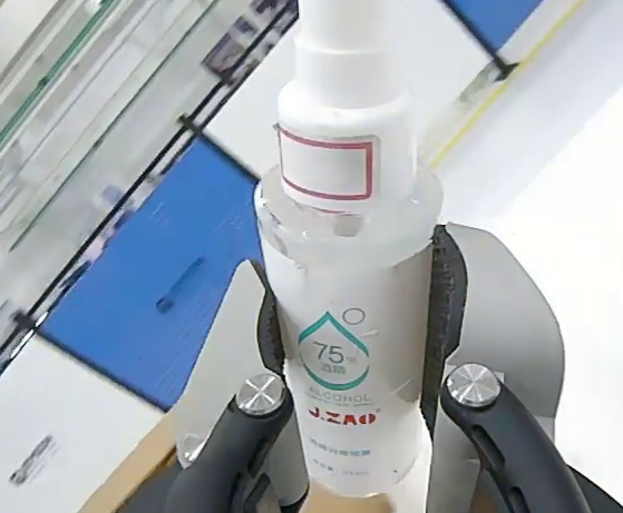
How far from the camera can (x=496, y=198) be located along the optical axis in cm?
213.1

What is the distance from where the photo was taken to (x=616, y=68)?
1951mm

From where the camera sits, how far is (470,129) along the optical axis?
9.516 ft

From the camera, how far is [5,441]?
10.815ft

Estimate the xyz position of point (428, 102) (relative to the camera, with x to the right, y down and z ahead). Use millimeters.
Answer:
(601, -853, 2974)

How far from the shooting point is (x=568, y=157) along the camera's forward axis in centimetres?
54.6

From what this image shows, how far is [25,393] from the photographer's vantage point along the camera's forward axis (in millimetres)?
3249

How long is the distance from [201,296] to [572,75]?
2286 millimetres

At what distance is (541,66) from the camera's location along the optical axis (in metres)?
2.626

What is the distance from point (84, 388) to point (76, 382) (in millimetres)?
57

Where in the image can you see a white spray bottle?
(339, 205)

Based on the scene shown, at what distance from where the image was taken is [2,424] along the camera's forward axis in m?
3.274

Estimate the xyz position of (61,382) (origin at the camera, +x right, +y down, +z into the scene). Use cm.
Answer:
(-139.3, 70.5, 325.9)
